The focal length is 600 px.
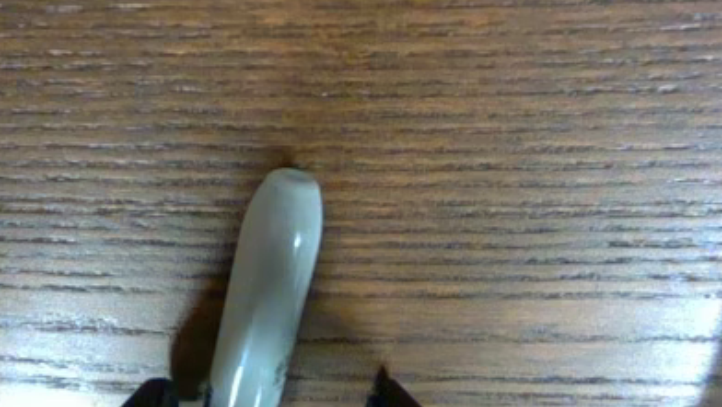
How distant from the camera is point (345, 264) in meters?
0.09

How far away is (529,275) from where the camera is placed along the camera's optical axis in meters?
0.09

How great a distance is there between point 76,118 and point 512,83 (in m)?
0.06

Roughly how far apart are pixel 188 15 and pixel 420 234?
45 millimetres

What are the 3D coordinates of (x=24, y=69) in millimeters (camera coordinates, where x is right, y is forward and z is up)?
(-48, 79, 19)

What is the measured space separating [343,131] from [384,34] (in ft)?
0.05

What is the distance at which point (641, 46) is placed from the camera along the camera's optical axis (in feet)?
0.26

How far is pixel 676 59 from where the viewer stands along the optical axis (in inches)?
3.17

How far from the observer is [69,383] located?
0.322 ft

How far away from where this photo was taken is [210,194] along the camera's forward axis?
8.6cm

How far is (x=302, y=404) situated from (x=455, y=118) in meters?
0.05

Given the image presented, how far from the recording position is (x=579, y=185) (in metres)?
0.09

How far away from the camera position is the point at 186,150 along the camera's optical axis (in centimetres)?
8.4

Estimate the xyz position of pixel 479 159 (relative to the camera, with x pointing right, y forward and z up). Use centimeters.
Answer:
(1.6, 8.5, 0.6)

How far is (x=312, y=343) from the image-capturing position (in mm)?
95

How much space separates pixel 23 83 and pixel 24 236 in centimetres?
2.4

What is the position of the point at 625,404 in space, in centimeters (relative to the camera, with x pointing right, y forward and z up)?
(4.1, 9.9, -3.1)

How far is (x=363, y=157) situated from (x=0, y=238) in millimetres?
59
